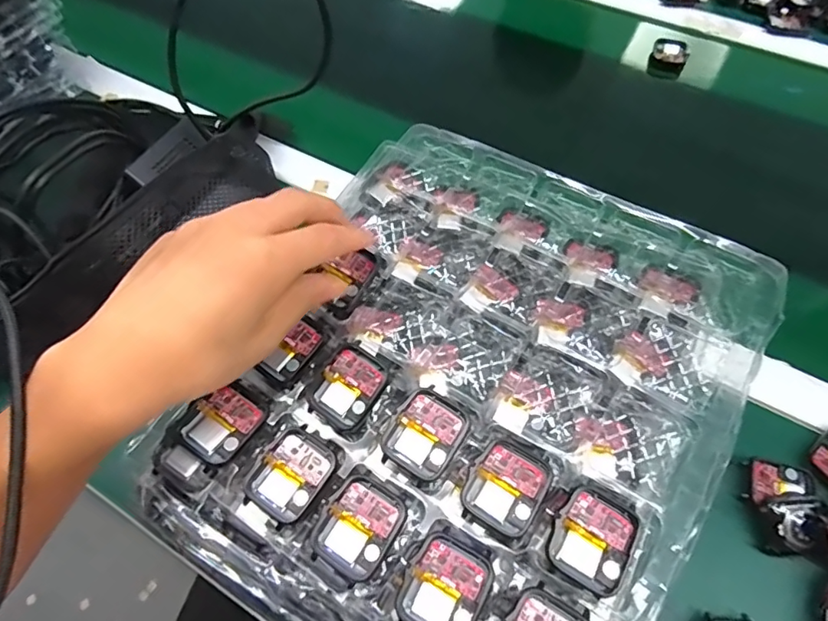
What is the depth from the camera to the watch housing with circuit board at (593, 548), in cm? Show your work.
Opposite edges: (623, 508), (579, 583)
True size parallel to the image plane ~ 4.2 cm
Size in pixels = sqrt((623 - 579)**2 + (583 - 508)**2) = 87 px
Focal length ~ 510 px
Distance from the camera = focal length * true size / size in pixels = 510 * 4.2 / 87 = 24.6 cm
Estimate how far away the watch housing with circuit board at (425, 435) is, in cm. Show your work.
Opposite edges: (446, 402), (403, 468)
True size parallel to the image plane ~ 4.3 cm
Size in pixels = sqrt((446 - 403)**2 + (468 - 402)**2) = 79 px
Distance from the camera = focal length * true size / size in pixels = 510 * 4.3 / 79 = 27.8 cm
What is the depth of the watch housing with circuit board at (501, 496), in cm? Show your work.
Opposite edges: (528, 454), (484, 523)
True size parallel to the image plane ~ 4.3 cm
Size in pixels = sqrt((528 - 484)**2 + (523 - 454)**2) = 82 px
Distance from the camera = focal length * true size / size in pixels = 510 * 4.3 / 82 = 26.7 cm
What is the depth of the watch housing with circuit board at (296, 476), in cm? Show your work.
Opposite edges: (315, 439), (264, 511)
True size parallel to the image plane ~ 4.7 cm
Size in pixels = sqrt((315 - 264)**2 + (511 - 439)**2) = 88 px
Distance from the camera = focal length * true size / size in pixels = 510 * 4.7 / 88 = 27.2 cm
